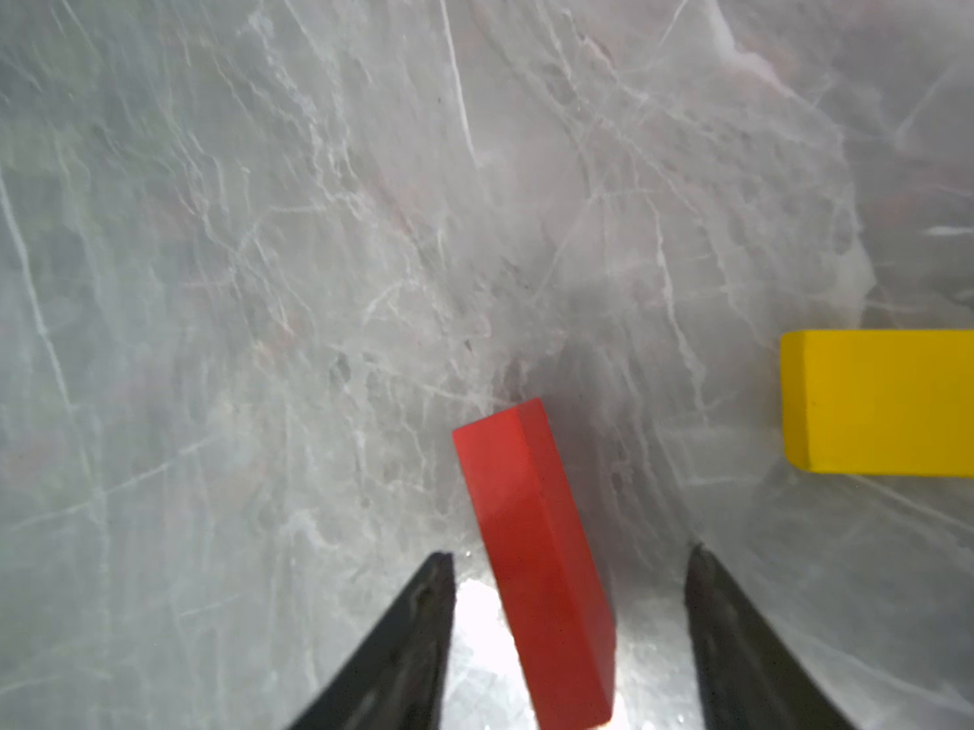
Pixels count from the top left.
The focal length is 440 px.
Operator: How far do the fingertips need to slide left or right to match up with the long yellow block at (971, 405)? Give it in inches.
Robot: right 3.6 inches
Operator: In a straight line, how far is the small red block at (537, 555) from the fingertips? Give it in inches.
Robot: approx. 0.4 inches
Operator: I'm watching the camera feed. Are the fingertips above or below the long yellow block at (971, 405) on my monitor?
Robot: below
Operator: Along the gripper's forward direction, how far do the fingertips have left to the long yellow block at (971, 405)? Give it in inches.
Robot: approx. 0.7 inches
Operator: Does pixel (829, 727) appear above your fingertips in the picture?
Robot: no
